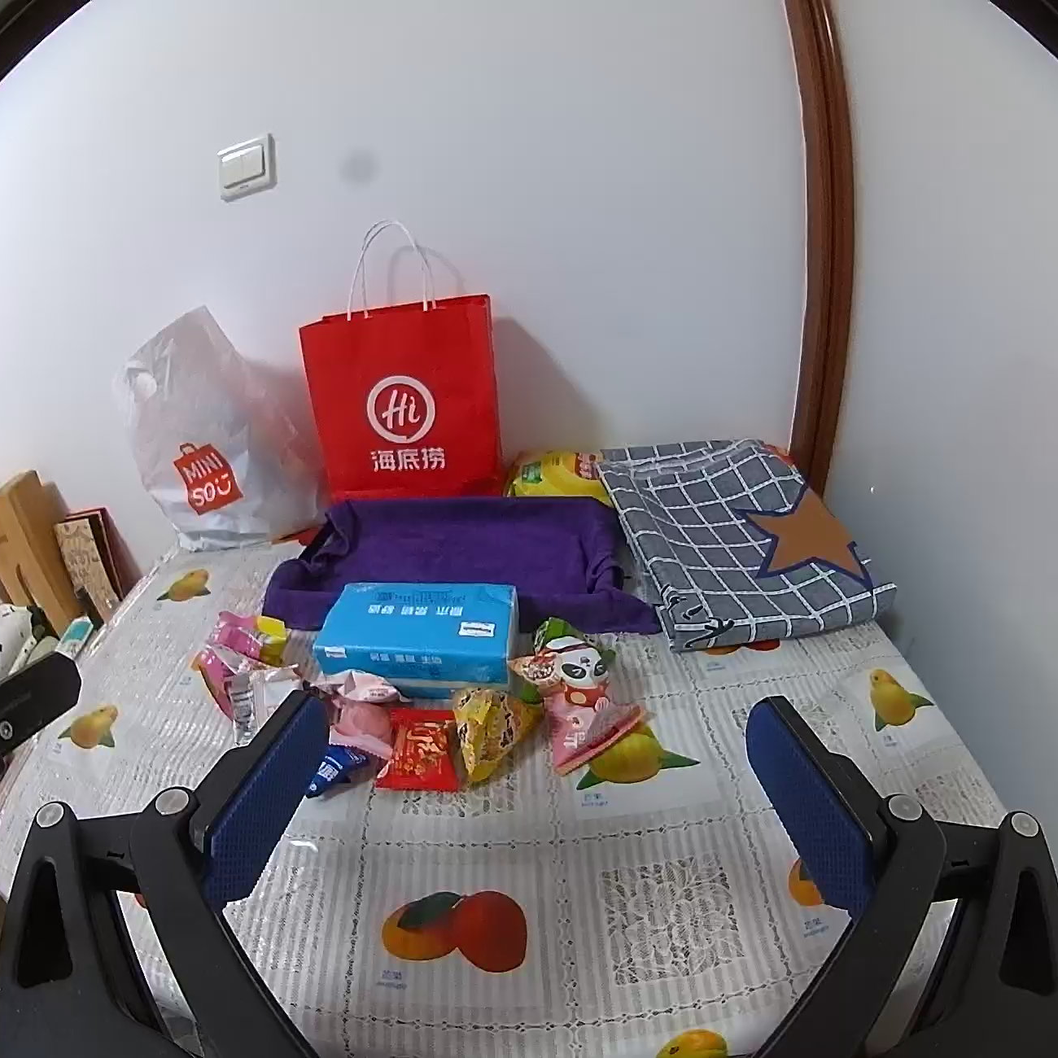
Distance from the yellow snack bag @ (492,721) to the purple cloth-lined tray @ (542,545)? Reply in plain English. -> 28.6 cm
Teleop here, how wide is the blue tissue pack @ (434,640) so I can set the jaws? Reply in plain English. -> My estimate is 9.3 cm.
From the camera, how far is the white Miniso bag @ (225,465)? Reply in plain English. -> It's roughly 53.8 cm from the lens.
